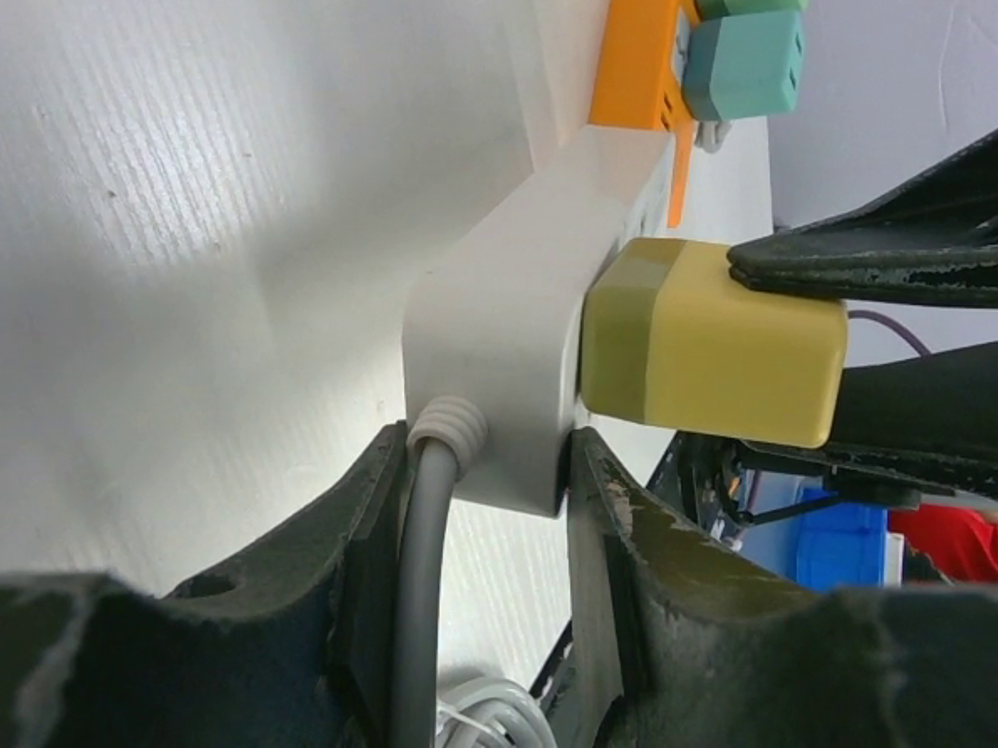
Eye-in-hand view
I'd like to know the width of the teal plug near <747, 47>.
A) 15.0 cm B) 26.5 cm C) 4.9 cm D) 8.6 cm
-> C) 4.9 cm
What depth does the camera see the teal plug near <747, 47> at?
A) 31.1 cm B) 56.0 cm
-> A) 31.1 cm
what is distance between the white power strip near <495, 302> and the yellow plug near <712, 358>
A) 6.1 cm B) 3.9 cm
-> B) 3.9 cm
